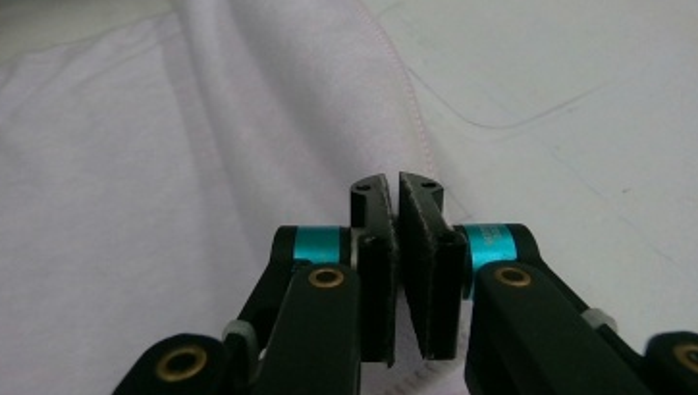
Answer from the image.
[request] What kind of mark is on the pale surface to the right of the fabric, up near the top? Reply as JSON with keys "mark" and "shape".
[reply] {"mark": "thin dark line", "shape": "curved"}
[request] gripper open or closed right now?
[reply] Nearly closed, small gap
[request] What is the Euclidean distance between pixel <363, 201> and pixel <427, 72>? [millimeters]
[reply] 180 mm
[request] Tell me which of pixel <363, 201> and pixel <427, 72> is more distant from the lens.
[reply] pixel <427, 72>
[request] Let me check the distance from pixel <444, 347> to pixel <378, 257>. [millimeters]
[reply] 22 mm
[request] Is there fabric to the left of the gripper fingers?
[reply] Yes, a pale cloth covers the area left of the fingers.
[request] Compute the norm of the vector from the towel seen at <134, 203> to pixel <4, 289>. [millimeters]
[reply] 72 mm
